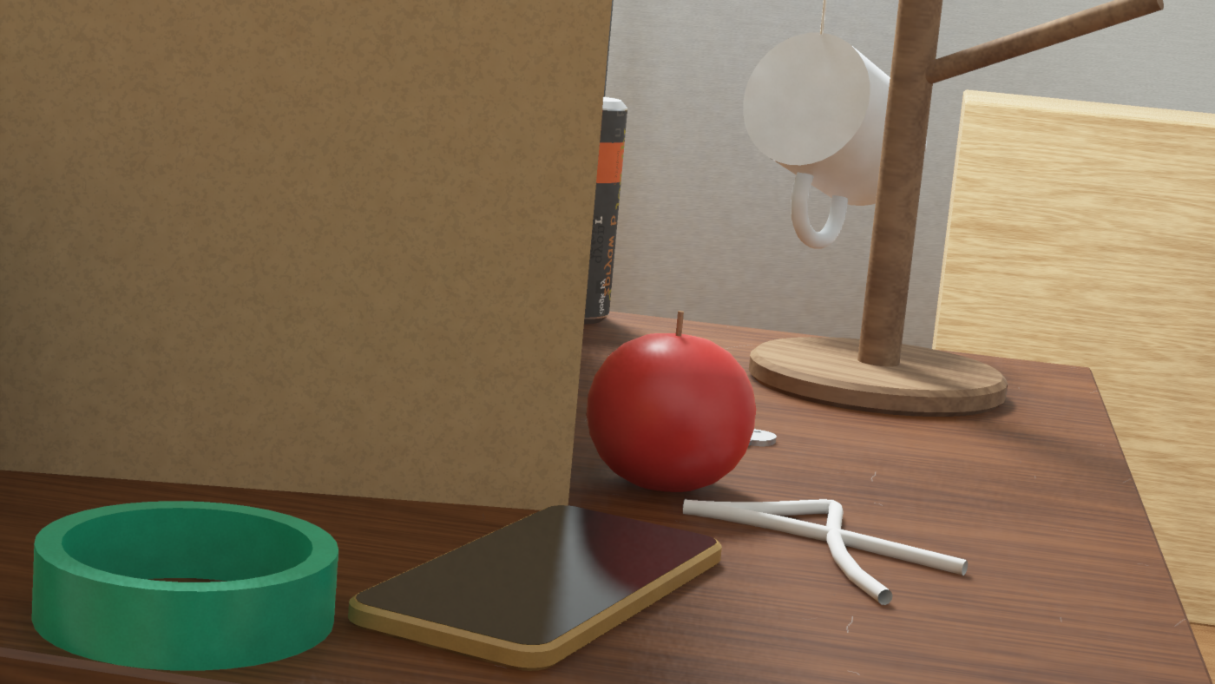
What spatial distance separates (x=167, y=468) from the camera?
2.438 ft

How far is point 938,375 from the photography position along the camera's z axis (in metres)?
1.02

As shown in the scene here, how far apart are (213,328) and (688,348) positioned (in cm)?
18.8

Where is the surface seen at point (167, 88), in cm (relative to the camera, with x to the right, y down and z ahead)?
(-16.4, -9.4, 71.5)

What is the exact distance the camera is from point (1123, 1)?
0.95 meters

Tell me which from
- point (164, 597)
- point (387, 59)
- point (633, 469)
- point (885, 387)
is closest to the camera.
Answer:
point (164, 597)

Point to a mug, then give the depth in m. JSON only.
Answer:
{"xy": [820, 124], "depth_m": 1.095}

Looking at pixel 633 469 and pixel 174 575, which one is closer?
pixel 174 575

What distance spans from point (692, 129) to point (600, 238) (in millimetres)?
3216

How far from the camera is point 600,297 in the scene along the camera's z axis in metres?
1.16

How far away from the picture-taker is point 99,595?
55.3 centimetres

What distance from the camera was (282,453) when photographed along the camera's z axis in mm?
744

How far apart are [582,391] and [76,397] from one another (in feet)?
0.99

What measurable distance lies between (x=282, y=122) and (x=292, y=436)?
0.396 ft

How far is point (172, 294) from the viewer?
0.73 meters

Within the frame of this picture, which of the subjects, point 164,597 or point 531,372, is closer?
point 164,597

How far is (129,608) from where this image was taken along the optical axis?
21.69 inches

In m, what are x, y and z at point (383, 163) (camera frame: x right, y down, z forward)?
(-0.084, -0.067, 0.724)
